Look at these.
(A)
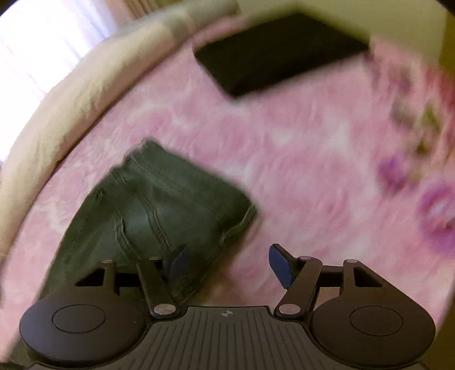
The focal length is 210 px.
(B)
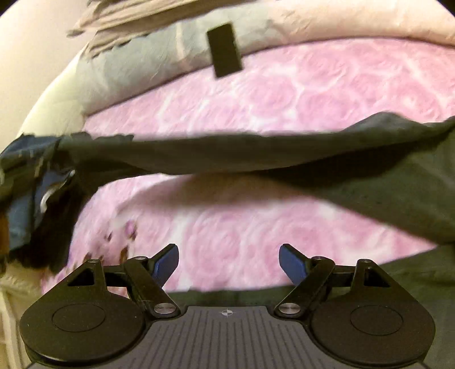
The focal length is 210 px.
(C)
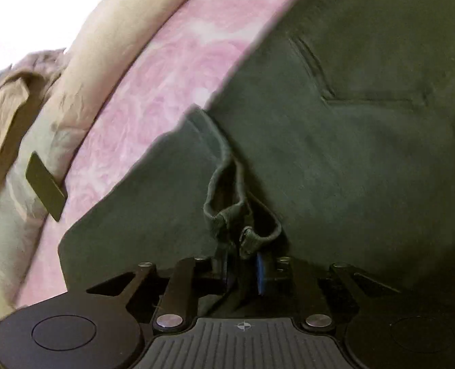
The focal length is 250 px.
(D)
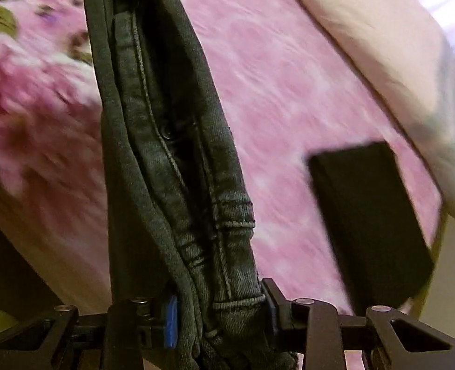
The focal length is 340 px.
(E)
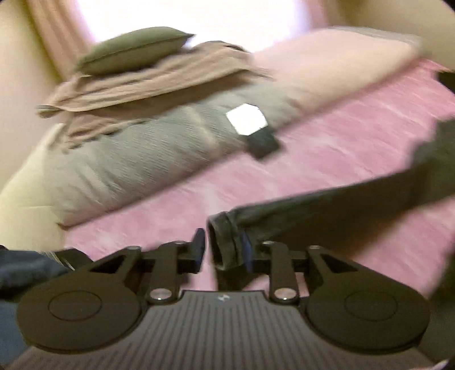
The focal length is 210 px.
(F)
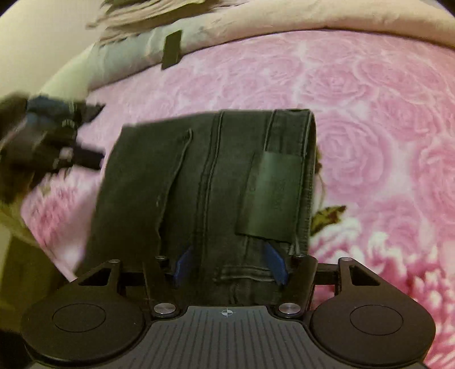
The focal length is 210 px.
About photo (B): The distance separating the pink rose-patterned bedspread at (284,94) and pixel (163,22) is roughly 18.1 inches.
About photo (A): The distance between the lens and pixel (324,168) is 8.7 inches.
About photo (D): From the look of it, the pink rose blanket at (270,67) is 25.3 inches from the camera.
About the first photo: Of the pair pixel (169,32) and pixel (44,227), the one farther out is pixel (169,32).
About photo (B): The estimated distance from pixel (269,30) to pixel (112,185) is 20.7 inches.
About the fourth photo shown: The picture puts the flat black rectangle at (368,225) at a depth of 23.8 inches.
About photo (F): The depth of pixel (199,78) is 17.9 inches.
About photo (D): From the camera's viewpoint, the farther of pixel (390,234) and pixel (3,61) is pixel (390,234).
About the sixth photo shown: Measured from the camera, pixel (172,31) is 22.3 inches away.
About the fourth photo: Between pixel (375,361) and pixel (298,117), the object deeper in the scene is pixel (298,117).
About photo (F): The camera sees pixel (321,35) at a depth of 15.0 inches.
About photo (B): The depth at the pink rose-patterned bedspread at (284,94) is 13.4 inches.
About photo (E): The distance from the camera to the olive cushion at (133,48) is 18.4 inches.
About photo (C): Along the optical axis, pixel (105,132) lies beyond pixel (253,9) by 5.4 inches.
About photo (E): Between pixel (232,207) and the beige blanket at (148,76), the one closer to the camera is pixel (232,207).
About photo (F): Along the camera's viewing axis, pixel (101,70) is 32.2 inches out.
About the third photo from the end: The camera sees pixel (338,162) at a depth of 24.6 inches.
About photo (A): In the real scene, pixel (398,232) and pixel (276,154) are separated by 6.7 inches, point to point.
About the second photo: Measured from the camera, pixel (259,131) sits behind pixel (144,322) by 11.0 inches.
